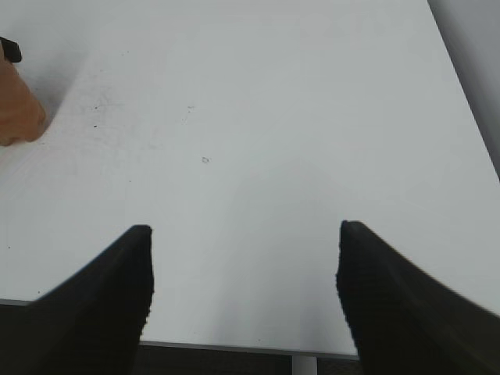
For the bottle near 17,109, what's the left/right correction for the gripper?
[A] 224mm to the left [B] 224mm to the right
A
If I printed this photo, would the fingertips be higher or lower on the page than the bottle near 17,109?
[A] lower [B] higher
A
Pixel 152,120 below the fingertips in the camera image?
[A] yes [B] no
B
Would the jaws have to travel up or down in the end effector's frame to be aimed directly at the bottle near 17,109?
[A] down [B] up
A
